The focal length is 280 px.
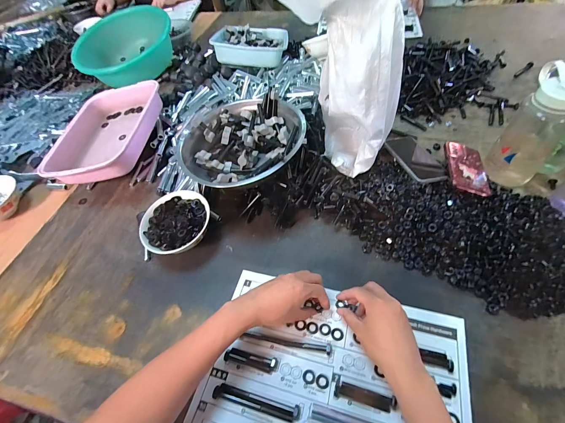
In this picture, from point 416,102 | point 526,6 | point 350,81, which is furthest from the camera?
point 526,6

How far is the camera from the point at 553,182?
58.1 centimetres

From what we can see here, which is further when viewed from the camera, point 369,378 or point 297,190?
point 297,190

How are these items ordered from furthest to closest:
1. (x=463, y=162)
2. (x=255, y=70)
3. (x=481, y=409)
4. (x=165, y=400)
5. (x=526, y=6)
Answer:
(x=526, y=6)
(x=255, y=70)
(x=463, y=162)
(x=481, y=409)
(x=165, y=400)

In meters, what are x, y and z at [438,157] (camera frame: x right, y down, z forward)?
(0.359, -0.124, 0.648)

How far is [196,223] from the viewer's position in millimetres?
559

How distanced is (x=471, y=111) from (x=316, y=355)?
0.737 meters

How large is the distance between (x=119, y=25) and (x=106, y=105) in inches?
20.87

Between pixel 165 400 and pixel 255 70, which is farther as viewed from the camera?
pixel 255 70

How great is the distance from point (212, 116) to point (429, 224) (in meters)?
0.505

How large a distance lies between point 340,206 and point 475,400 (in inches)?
13.92

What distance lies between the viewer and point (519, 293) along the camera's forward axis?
443mm

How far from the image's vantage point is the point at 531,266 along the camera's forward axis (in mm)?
435

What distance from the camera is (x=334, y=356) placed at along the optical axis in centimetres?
43.5

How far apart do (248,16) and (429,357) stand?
1.497m

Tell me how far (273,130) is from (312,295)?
0.351 metres

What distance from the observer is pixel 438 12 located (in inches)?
43.96

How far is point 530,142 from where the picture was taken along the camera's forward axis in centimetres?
55.6

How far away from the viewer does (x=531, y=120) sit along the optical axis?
546 millimetres

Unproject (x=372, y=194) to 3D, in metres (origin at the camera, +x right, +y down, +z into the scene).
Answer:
(0.179, -0.033, 0.555)

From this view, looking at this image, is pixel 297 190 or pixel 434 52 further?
pixel 434 52

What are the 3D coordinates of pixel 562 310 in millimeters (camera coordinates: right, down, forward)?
(435, 154, 436)

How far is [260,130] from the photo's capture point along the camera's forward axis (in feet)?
1.938
